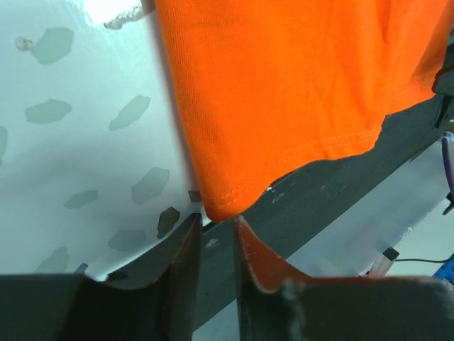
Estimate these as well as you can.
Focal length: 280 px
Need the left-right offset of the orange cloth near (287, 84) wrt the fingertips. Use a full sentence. The horizontal offset in the image from the tool tip to the orange cloth is 3.3 centimetres right.
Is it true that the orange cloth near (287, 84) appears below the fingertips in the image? No.
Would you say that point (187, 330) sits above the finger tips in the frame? No.
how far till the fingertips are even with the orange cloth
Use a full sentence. Along where the gripper points, the separation between its tips and the orange cloth is 2.9 centimetres.
